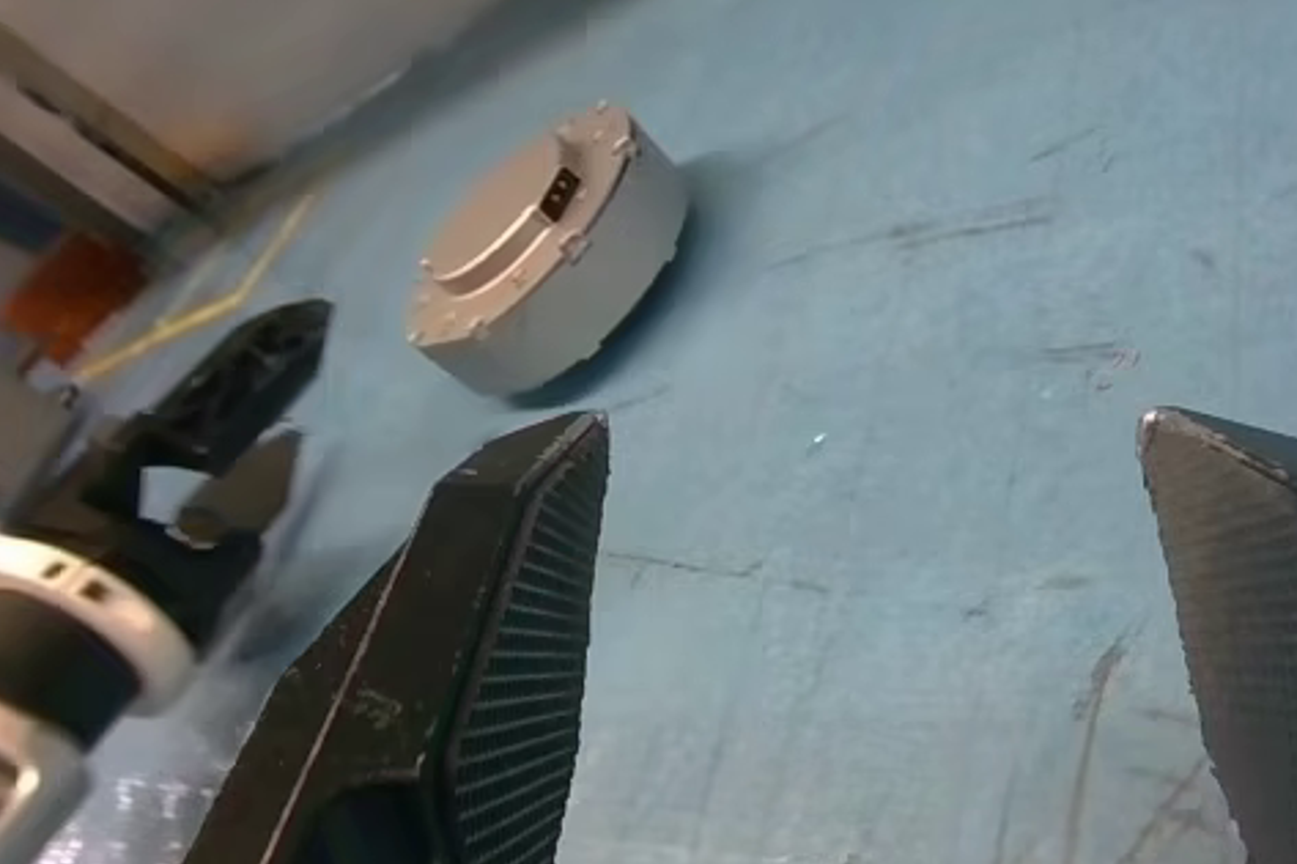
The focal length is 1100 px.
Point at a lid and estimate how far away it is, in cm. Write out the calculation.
Location: (522, 207)
Endpoints: (444, 368), (650, 140)
Span in the image = √((650 - 444)² + (368 - 140)²) = 307 px
Physical span ≈ 8.8 cm
Depth = focal length × physical span / span in the image = 1100 × 8.8 / 307 = 31.5 cm
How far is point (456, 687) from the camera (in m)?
0.065
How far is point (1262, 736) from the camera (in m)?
0.082
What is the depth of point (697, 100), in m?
0.389
